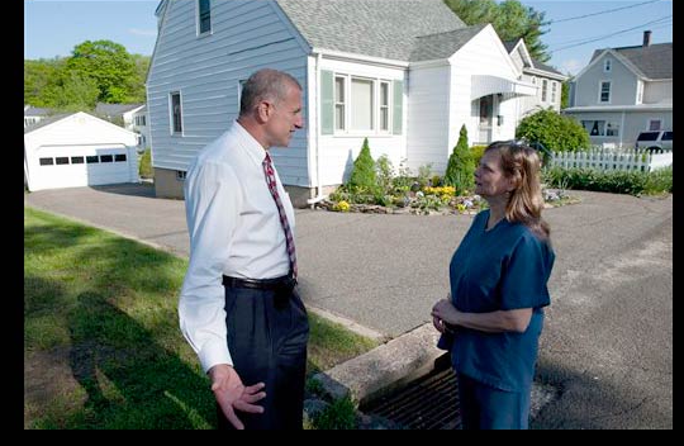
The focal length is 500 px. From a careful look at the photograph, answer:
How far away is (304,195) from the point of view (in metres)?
12.9

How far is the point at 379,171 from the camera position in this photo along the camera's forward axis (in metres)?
13.8

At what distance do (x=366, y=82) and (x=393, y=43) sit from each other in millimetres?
1934

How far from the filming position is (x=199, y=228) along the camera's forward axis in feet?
6.13

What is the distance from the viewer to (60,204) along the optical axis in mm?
17138

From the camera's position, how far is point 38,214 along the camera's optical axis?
13400 millimetres

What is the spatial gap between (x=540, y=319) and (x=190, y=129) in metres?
16.1

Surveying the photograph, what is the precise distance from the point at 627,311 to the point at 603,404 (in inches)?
87.6

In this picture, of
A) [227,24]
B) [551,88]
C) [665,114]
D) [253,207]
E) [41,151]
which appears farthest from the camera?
[665,114]

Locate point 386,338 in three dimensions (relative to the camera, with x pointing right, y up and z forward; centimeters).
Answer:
(41, -105, 449)

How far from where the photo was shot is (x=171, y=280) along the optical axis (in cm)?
594

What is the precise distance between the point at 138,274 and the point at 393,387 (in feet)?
12.6

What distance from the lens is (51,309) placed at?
4.96 metres

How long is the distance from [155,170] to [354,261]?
1439cm

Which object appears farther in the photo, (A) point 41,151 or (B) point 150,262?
(A) point 41,151

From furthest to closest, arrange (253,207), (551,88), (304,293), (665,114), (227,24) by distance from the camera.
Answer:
(665,114), (551,88), (227,24), (304,293), (253,207)

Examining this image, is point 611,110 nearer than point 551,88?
No

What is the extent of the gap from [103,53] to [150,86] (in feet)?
231

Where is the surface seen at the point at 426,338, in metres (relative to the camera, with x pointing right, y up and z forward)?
(0.75, -1.03, 4.41)

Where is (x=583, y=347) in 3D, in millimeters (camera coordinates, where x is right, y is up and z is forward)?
(2132, -1103, 4380)

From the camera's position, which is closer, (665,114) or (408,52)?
(408,52)

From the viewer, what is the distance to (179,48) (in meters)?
16.7

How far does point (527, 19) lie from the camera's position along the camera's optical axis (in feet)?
162
